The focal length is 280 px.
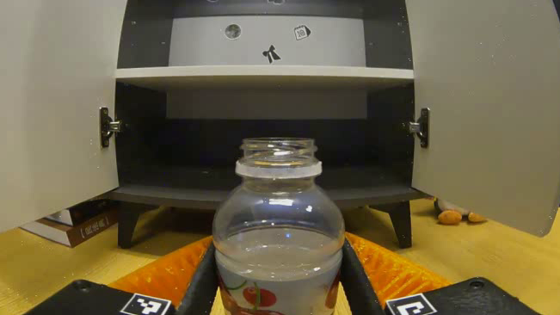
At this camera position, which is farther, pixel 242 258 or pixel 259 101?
pixel 259 101

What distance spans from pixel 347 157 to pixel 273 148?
1.734 feet

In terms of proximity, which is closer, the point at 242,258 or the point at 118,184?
the point at 242,258

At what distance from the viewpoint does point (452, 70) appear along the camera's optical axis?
264mm

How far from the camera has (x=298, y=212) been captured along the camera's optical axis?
0.114 metres

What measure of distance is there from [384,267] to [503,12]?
0.261 m

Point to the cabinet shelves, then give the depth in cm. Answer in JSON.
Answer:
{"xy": [265, 77], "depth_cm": 35.9}

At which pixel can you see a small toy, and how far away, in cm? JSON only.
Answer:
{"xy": [454, 216], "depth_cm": 45.8}

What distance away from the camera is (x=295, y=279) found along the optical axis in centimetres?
10.7

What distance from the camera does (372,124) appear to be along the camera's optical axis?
563 mm

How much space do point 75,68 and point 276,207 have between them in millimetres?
288

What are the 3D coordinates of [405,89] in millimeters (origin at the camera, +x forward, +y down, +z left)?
(393, -117, -202)

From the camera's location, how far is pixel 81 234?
1.249ft

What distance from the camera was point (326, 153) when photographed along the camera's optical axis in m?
0.627

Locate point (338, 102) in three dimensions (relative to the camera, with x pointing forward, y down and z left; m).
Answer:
(0.593, -0.136, -0.132)

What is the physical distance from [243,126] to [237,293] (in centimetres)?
51.5

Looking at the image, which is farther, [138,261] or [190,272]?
[138,261]

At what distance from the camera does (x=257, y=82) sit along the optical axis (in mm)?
408

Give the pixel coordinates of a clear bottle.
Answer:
[278, 264]

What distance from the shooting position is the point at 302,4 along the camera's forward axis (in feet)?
1.808
